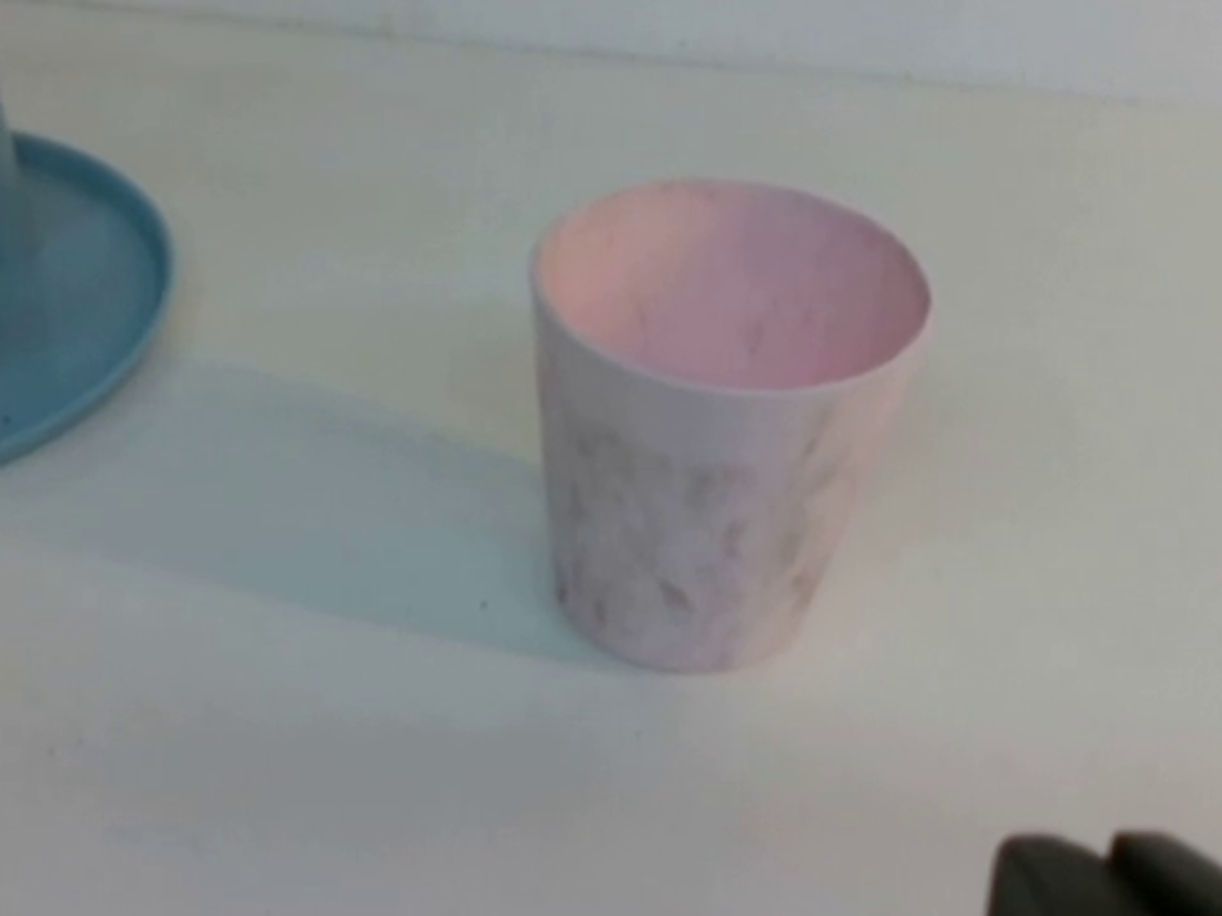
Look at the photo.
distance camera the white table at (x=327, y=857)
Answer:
30.1 cm
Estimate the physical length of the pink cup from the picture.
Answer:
10.7 cm
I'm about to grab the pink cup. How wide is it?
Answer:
7.0 cm
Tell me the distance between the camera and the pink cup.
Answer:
28.0 cm
